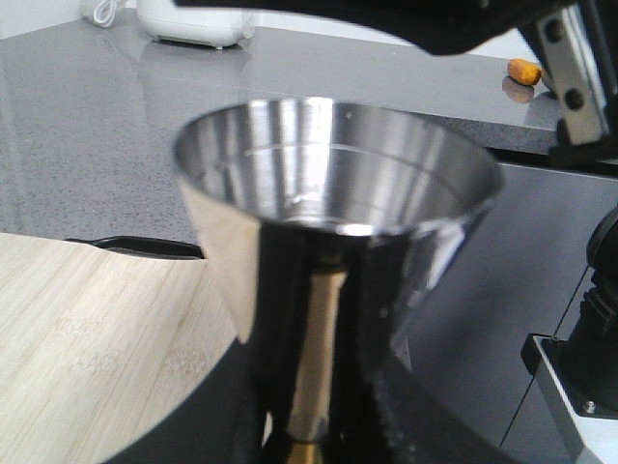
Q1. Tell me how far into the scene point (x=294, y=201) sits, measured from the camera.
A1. It's about 0.133 metres away.

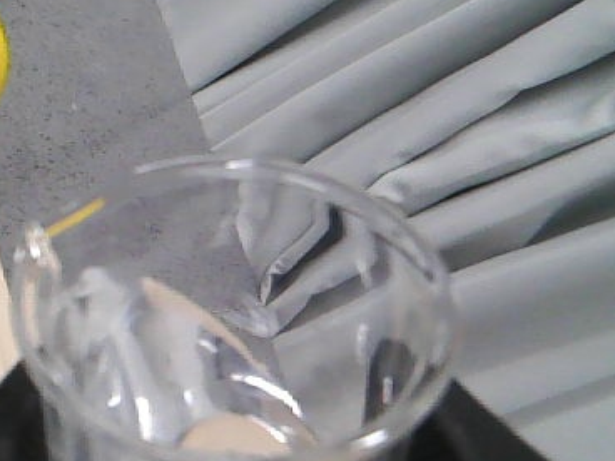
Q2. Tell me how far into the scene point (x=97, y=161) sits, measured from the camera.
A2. It's about 0.539 metres away.

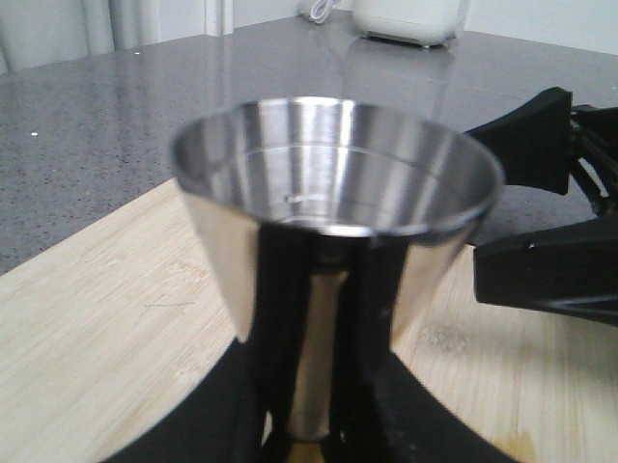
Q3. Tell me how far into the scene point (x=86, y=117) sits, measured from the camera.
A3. It's about 0.434 metres away.

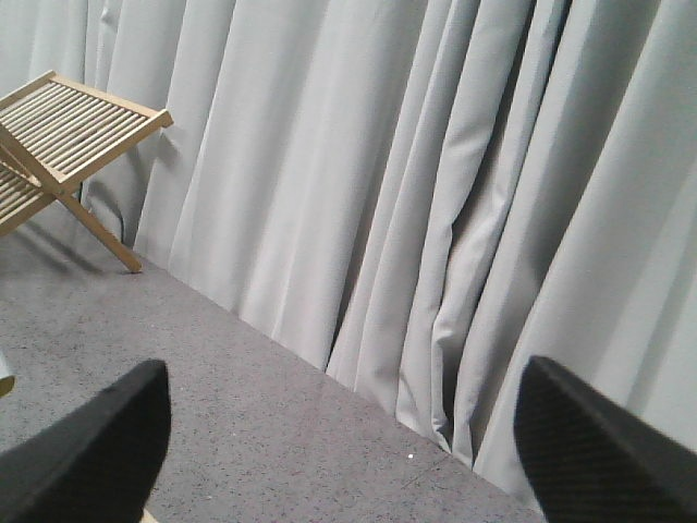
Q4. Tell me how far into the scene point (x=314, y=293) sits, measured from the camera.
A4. It's about 0.742 metres away.

